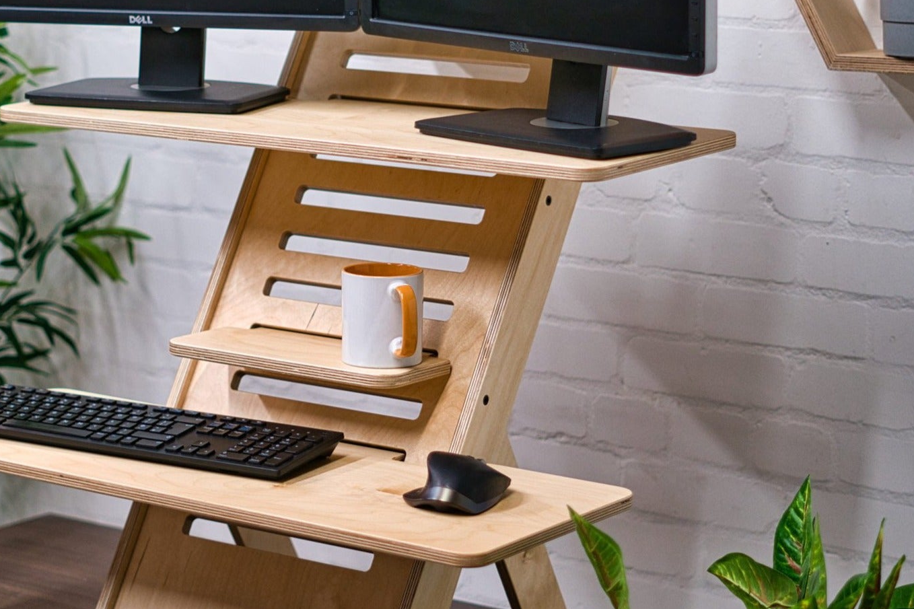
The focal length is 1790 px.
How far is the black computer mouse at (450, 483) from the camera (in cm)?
177.7
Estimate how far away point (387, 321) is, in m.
1.897
